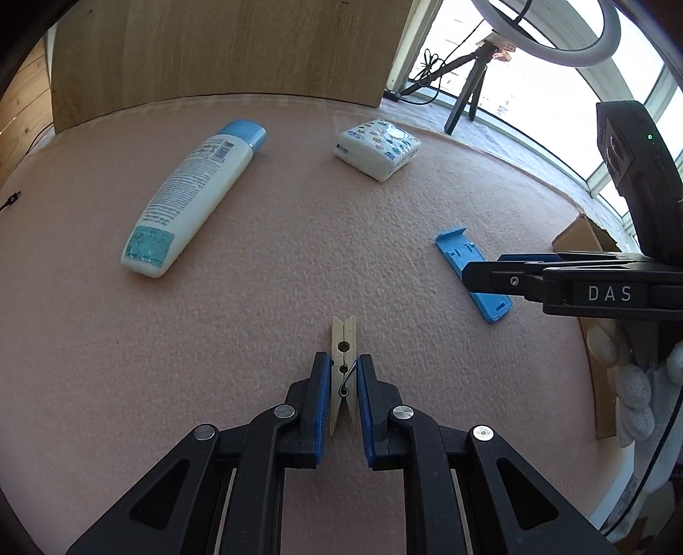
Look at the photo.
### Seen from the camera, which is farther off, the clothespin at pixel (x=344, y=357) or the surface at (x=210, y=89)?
surface at (x=210, y=89)

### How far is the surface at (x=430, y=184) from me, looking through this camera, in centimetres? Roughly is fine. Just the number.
23

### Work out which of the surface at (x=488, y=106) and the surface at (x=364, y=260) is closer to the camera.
surface at (x=364, y=260)

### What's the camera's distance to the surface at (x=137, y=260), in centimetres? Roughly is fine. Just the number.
11

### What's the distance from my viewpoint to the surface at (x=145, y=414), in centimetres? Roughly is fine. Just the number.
9

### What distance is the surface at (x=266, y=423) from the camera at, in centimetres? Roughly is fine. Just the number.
7

